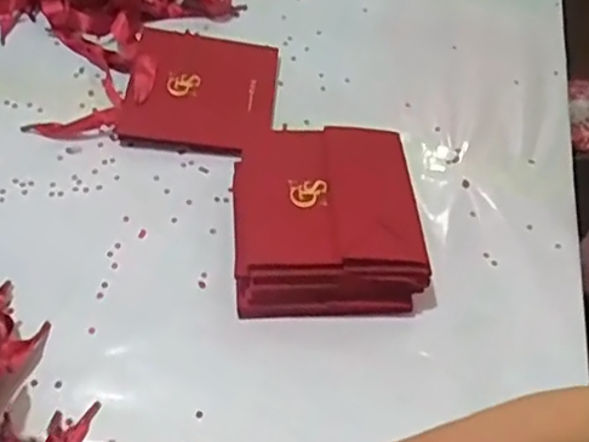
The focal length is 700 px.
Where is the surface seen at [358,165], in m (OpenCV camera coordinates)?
(0.054, -0.047, 0.589)

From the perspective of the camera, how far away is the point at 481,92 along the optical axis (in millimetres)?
728

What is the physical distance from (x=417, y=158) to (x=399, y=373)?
0.218 metres

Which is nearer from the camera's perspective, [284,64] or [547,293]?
[547,293]

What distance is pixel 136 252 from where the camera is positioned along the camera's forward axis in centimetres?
58.1

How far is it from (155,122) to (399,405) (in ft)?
1.101

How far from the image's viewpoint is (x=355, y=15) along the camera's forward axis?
0.778m

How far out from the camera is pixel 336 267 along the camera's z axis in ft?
1.716

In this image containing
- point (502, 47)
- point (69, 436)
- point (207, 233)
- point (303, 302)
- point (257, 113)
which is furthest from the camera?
point (502, 47)

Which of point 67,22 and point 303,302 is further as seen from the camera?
point 67,22

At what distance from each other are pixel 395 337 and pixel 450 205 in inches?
5.86

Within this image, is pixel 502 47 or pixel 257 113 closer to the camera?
pixel 257 113

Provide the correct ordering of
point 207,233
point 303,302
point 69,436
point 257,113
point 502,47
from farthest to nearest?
1. point 502,47
2. point 257,113
3. point 207,233
4. point 303,302
5. point 69,436

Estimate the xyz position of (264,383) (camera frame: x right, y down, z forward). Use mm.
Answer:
(-22, 120, 520)

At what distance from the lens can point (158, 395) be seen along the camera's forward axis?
511mm

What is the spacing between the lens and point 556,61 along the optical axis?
764 millimetres

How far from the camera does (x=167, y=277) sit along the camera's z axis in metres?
0.568

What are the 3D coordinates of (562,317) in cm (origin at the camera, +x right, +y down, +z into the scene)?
(21.8, 7.9, 56.9)

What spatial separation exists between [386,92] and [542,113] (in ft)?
0.539

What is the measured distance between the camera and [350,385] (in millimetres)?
522

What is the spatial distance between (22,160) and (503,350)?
0.444 meters

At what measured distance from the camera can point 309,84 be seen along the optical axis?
2.333 feet

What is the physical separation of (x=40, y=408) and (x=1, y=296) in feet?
0.315
